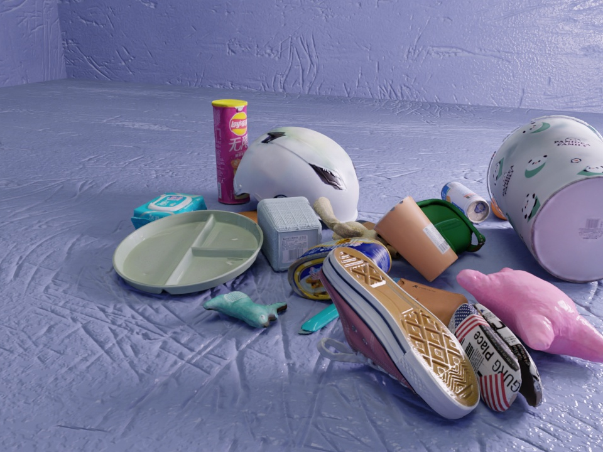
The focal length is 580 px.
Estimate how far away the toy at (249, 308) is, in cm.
76.6
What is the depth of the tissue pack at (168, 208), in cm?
106.9
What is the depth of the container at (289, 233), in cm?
94.6
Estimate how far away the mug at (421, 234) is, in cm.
89.4
